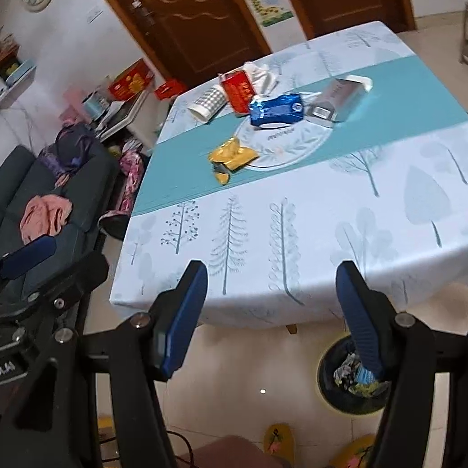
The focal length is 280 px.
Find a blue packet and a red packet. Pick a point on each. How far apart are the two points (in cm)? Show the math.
Blue packet: pixel (276, 111), depth ≈ 47.4 cm
Red packet: pixel (238, 92), depth ≈ 53.1 cm
Gap in the image plane ≈ 9.7 cm
Depth gap = 53.1 - 47.4 = 5.7 cm
Straight-line distance = √(gap in the image plane² + depth gap²) = √(9.7² + 5.7²) = 11.3 cm
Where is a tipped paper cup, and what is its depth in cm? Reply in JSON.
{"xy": [205, 103], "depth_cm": 58.9}
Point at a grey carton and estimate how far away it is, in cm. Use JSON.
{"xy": [334, 100], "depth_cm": 43.7}
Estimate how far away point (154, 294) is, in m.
0.389
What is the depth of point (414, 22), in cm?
168.0
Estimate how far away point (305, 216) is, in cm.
35.8
